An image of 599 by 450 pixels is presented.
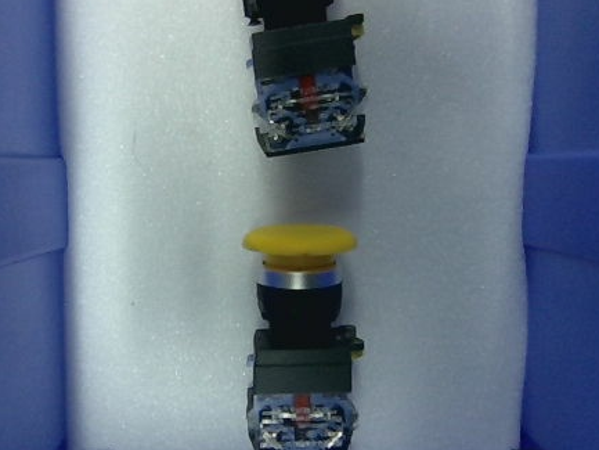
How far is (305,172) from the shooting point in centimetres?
23.7

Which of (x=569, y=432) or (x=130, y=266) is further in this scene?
(x=130, y=266)

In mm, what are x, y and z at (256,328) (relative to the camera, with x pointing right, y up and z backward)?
(-16, -39, -241)

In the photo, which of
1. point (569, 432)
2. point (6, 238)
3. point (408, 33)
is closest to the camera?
point (6, 238)

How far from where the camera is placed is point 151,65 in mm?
231

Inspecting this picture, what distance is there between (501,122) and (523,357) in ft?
0.288

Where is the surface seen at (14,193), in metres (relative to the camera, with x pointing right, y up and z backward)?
(-0.087, 0.010, -0.192)

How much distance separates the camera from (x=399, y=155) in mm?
238

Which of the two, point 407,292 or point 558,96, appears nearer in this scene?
point 558,96

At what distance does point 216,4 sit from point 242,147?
5.2 cm

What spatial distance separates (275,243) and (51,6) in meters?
0.117

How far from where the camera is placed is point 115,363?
238 mm

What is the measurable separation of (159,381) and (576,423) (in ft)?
0.473

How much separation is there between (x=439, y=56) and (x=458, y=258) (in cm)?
7.4

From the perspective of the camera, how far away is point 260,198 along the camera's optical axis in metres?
0.237

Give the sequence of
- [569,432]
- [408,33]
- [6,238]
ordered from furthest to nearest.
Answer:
[408,33] > [569,432] > [6,238]

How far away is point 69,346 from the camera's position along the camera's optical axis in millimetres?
236

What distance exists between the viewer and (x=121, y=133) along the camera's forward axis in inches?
9.16

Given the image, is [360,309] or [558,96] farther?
[360,309]

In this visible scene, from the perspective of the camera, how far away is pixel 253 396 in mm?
212

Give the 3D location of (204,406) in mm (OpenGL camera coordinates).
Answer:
(-36, -69, -241)

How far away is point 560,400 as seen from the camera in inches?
8.52

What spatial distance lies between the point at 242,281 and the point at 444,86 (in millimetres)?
103
